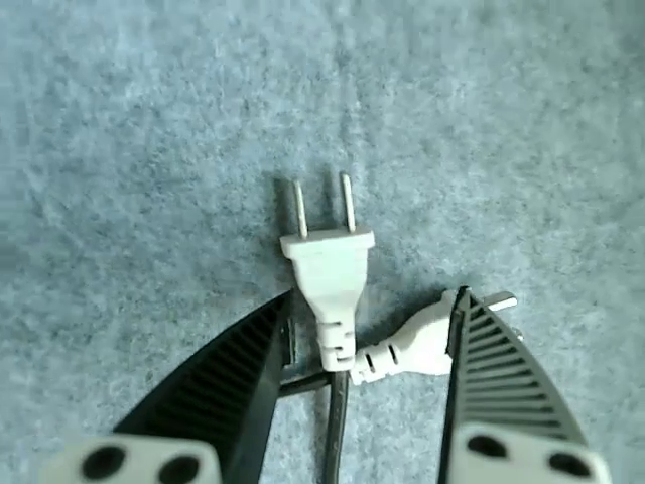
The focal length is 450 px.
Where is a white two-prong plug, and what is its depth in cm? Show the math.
Pixel: (330, 257)
Edge pixels: (297, 284), (367, 260)
Span in the image = √((367 − 297)² + (284 − 260)²) = 74 px
Actual span ≈ 1.9 cm
Distance from the camera = focal length × actual span / span in the image = 450 × 1.9 / 74 = 11.6 cm
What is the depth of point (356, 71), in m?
0.116
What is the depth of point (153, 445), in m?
0.074
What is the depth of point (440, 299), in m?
0.137
